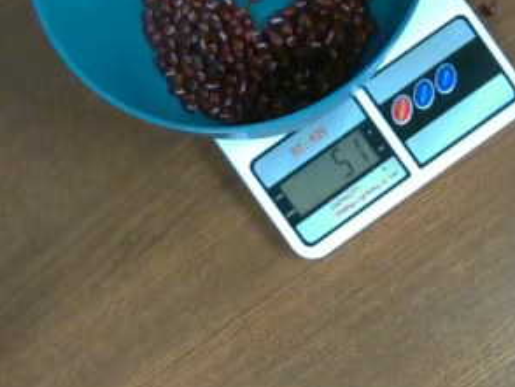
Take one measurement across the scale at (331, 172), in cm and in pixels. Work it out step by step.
Real size ≈ 15.2 cm
Edges: (259, 200), (485, 32)
Size in the image = √((485 − 259)² + (200 − 32)²) = 282 px
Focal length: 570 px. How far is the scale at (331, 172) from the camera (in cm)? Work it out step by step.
Depth = focal length × real size ÷ size in the image = 570 × 15.2 ÷ 282 = 30.7 cm
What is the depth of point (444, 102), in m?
0.305
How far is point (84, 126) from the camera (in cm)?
33.0
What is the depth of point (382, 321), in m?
0.314
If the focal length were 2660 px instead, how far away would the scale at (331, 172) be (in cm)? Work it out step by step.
Depth = focal length × real size ÷ size in the image = 2660 × 15.2 ÷ 282 = 143.4 cm
